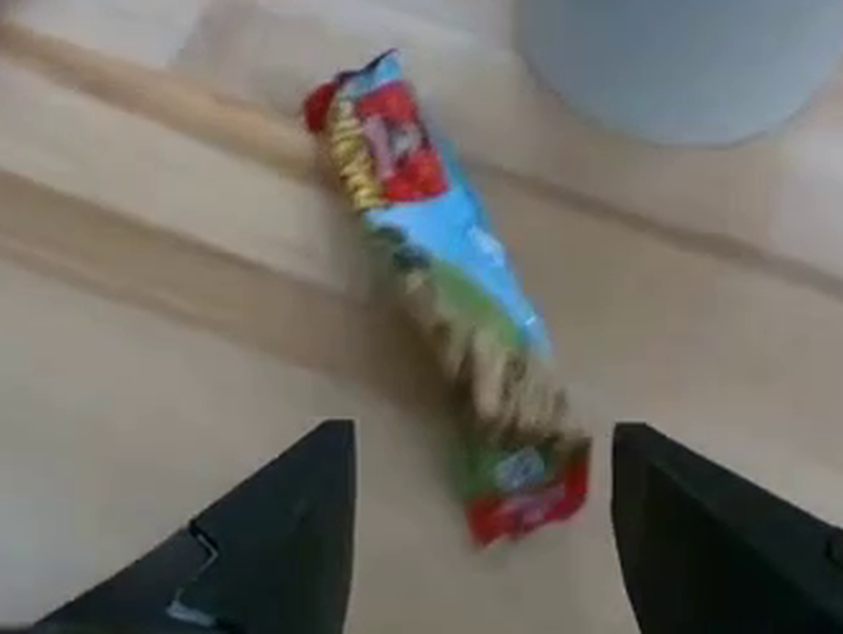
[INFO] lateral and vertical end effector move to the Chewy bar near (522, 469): 0.015 m right; 0.039 m down
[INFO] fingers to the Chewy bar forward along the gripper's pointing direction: 0.063 m
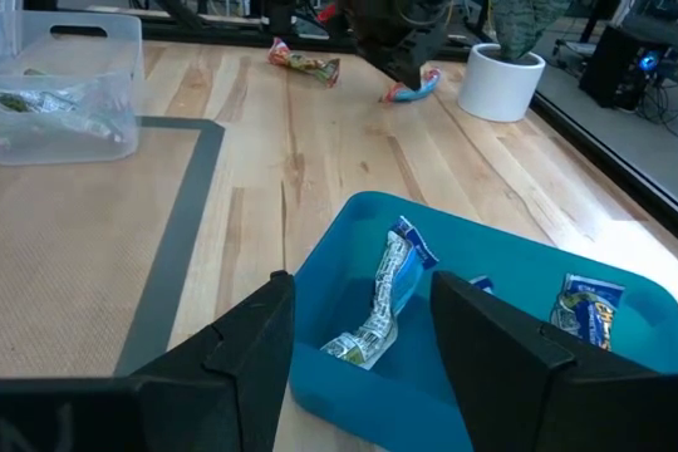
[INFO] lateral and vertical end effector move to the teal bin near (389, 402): 0.014 m right; 0.077 m down
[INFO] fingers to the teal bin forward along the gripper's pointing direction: 0.041 m
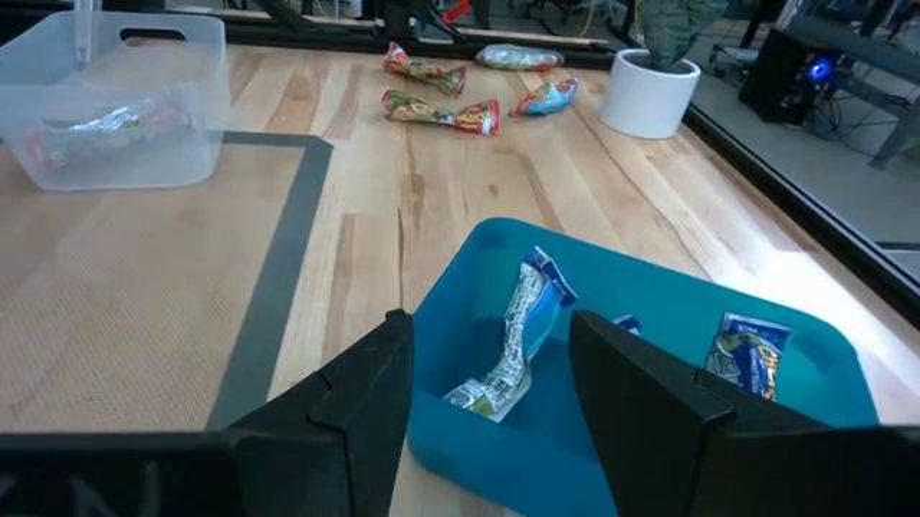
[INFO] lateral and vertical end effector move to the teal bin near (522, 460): 0.014 m right; 0.076 m down
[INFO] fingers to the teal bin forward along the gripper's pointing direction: 0.040 m
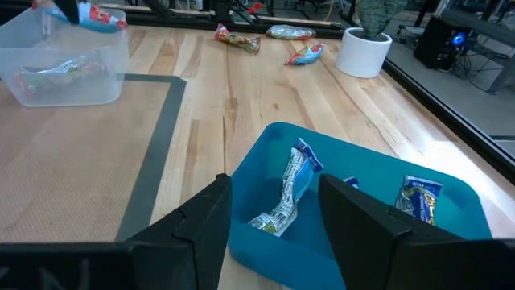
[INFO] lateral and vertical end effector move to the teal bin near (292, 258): 0.014 m right; 0.077 m down
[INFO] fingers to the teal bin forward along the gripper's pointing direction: 0.041 m
